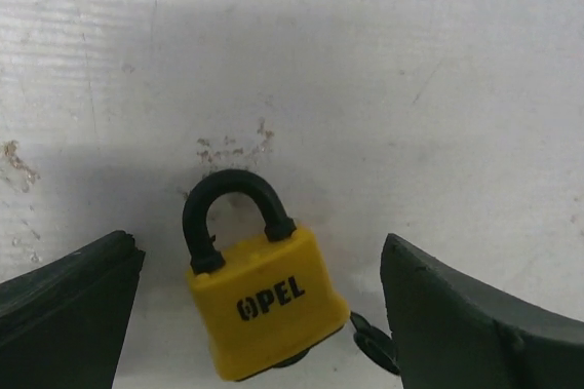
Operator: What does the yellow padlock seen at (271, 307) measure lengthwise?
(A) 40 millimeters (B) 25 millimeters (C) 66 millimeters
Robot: C
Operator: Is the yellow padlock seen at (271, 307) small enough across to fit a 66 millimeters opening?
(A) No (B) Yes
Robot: B
